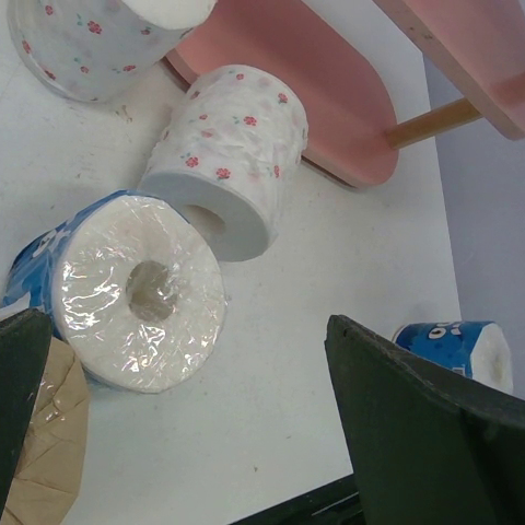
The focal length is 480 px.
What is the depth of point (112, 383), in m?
0.243
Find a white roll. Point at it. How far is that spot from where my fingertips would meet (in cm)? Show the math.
Where the fingertips would meet: at (185, 322), depth ≈ 14.9 cm
White roll: at (225, 158), depth ≈ 32.1 cm
Ahead = object depth - fingertip depth = 32.1 - 14.9 = 17.2 cm
Right of the fingertips ≈ 2.1 cm
Down from the fingertips ≈ -9.2 cm
Distance = sqrt(ahead^2 + right^2 + down^2) = sqrt(17.2^2 + 2.1^2 + (-9.2)^2) = 19.6 cm
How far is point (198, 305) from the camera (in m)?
0.282
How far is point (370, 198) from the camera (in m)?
0.618
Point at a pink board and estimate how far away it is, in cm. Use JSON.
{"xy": [469, 33], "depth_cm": 38.8}
